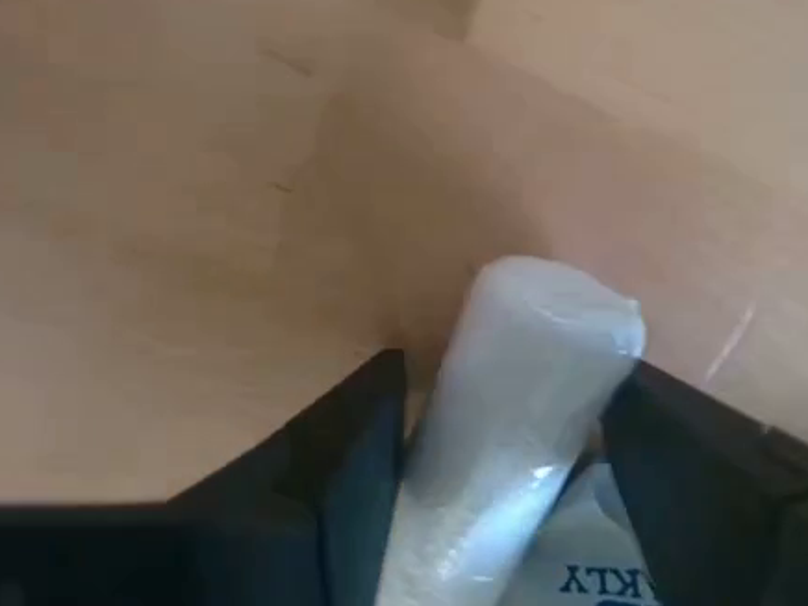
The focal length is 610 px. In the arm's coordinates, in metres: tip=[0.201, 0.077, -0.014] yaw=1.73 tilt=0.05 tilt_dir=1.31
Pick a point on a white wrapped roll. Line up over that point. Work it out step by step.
White wrapped roll: pixel (517, 406)
Spot straight below the gripper: (490, 380)
Gap right in the picture ≈ 0.000 m
Gap up in the picture ≈ 0.009 m (as if seen from straight overhead; perspective puts the point's pixel below the landing spot)
Picture right, in the arm's axes = (cos(yaw), sin(yaw)) = (cos(1.73), sin(1.73)) = (-0.159, 0.987)
Picture up, in the arm's axes = (-sin(yaw), cos(yaw)) = (-0.987, -0.159)
Move = gap right · picture right + gap up · picture up = 0.000 · (-0.159, 0.987) + 0.009 · (-0.987, -0.159) = (-0.009, -0.001) m
New position = tip + move = (0.201, 0.077) + (-0.009, -0.001) = (0.192, 0.076) m
Distance to move = √((-0.009)² + (-0.001)²) = 0.009 m
Lined up already (within 0.02 m)? 0.009 < 0.02, so yes
